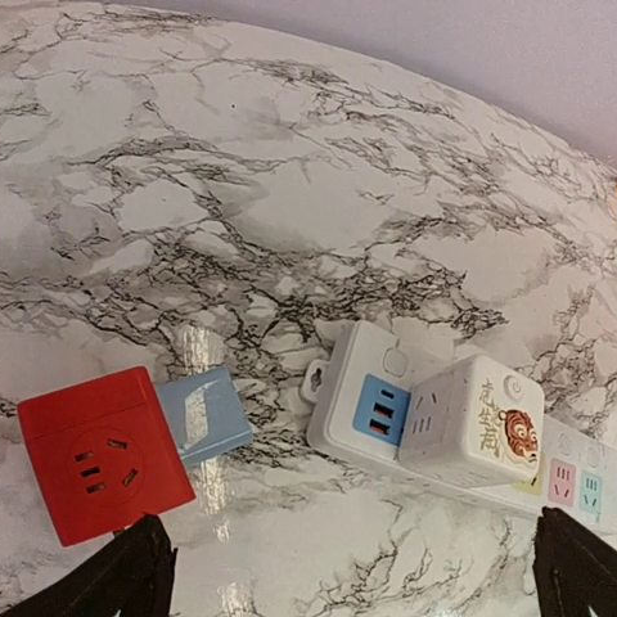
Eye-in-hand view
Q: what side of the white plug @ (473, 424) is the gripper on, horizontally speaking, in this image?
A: Left
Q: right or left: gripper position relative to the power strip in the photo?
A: Left
